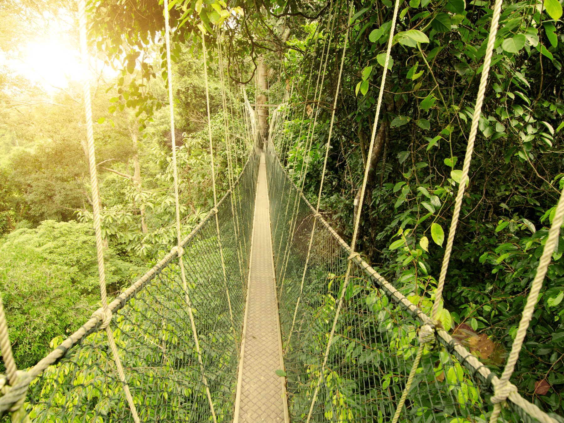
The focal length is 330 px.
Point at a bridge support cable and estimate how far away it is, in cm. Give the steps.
Position in the image: (212, 179)
Endpoints: (201, 32), (235, 341)
Apparent size = √((235 - 201)² + (341 - 32)²) = 311 px
Physical size ≈ 230.0 cm
Distance = focal length × physical size / apparent size = 330 × 230.0 / 311 = 244.1 cm
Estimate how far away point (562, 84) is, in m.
1.892
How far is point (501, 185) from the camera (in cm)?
209.5
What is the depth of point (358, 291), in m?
1.765
